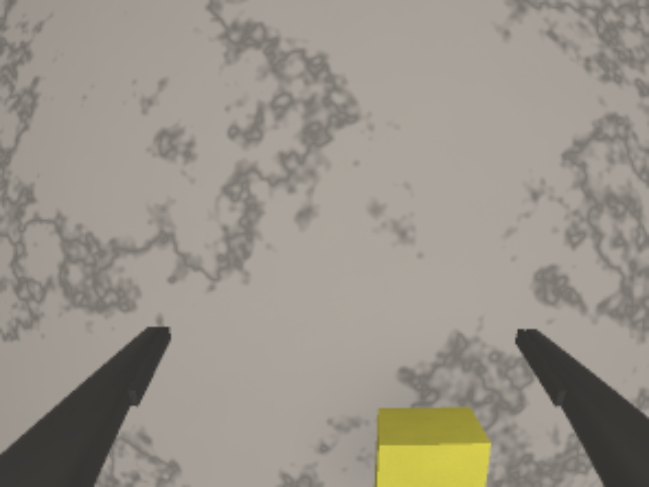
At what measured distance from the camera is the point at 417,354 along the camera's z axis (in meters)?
0.200

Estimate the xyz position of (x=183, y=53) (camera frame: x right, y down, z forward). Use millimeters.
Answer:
(-66, -90, 210)

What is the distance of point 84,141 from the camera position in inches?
8.46

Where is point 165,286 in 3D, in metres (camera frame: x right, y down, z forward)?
(-0.072, 0.020, 0.211)

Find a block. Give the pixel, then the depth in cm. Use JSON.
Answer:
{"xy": [428, 472], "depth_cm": 15.9}

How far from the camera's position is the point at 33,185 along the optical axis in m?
0.218

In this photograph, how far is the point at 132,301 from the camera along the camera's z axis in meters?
0.212

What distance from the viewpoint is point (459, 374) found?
0.651ft

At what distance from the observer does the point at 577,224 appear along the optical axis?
7.62 inches

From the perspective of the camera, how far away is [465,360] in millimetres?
198

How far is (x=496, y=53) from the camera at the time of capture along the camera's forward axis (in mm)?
197
